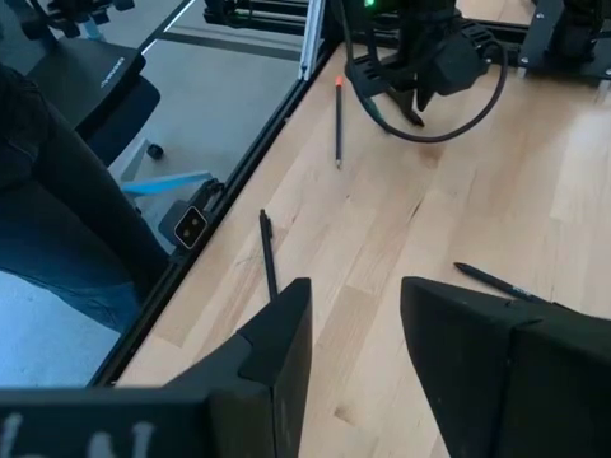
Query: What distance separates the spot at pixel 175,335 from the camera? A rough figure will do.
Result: It's roughly 19in from the lens.
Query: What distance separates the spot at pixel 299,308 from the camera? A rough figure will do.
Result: It's roughly 3in from the lens.
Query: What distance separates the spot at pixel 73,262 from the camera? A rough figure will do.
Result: It's roughly 37in from the lens.
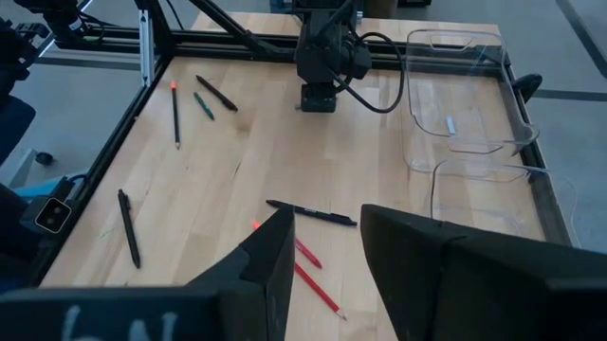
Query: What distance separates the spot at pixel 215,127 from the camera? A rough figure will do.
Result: It's roughly 23in from the lens.
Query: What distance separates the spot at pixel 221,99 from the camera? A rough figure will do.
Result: It's roughly 25in from the lens.
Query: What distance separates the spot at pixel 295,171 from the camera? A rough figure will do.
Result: It's roughly 21in from the lens.
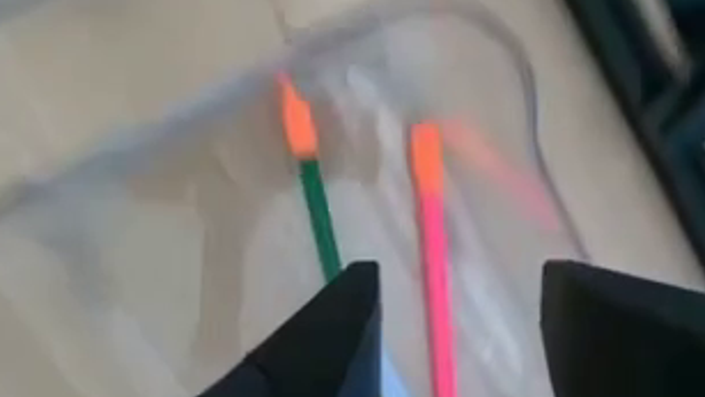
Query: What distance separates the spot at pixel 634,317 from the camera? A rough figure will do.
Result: It's roughly 3in from the lens.
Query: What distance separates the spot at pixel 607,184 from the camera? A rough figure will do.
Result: It's roughly 12in from the lens.
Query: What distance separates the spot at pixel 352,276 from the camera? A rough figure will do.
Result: It's roughly 4in from the lens.
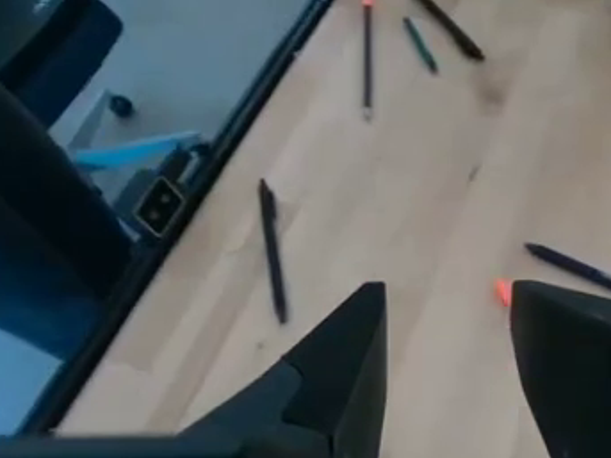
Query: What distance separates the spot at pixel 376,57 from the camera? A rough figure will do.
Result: It's roughly 24in from the lens.
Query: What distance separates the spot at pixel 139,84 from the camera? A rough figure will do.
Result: It's roughly 77in from the lens.
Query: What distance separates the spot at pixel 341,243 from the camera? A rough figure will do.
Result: It's roughly 20in from the lens.
